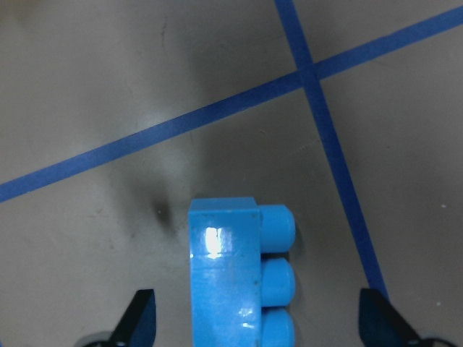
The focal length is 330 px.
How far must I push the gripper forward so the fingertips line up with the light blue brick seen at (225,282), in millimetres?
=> 13mm.
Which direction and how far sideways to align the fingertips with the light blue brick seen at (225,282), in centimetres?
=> Probably 1.7cm to the left.
